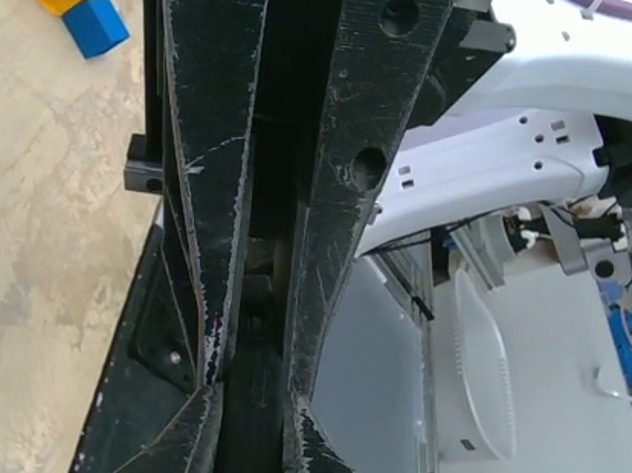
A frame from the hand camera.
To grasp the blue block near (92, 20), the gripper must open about 43 millimeters.
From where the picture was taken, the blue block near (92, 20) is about 534 millimeters away.
